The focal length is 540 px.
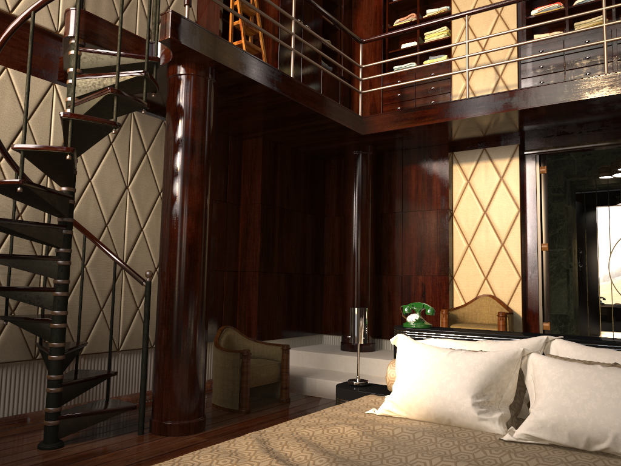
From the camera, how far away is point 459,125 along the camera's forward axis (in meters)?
4.41

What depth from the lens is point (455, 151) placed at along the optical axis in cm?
507

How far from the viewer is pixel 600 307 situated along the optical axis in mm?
5923

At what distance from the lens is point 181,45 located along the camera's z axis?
3.03 m

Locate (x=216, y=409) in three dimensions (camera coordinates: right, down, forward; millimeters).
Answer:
(-657, 1228, 3748)

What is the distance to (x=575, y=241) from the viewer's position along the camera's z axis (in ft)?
20.1

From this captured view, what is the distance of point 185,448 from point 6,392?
120 cm

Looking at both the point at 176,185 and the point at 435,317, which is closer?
the point at 176,185

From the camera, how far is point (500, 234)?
472cm

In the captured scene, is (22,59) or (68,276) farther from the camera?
(22,59)

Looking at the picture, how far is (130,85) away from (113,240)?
1.26 m

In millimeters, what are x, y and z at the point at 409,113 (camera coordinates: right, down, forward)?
(827, -1006, 4515)

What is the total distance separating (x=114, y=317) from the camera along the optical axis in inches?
150

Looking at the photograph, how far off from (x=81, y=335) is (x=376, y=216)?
292cm

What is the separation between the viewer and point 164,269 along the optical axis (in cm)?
318

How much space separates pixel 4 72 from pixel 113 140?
0.82m

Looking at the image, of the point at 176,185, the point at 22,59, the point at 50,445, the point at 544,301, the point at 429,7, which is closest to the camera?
the point at 50,445

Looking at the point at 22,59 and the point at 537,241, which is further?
the point at 537,241

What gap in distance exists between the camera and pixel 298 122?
442 cm

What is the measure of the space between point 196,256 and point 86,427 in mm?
1096

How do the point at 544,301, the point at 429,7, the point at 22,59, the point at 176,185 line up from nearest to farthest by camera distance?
the point at 176,185
the point at 22,59
the point at 544,301
the point at 429,7

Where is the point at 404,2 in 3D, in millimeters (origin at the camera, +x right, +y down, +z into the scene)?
(992, -2444, 5696)

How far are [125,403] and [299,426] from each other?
1.69 metres
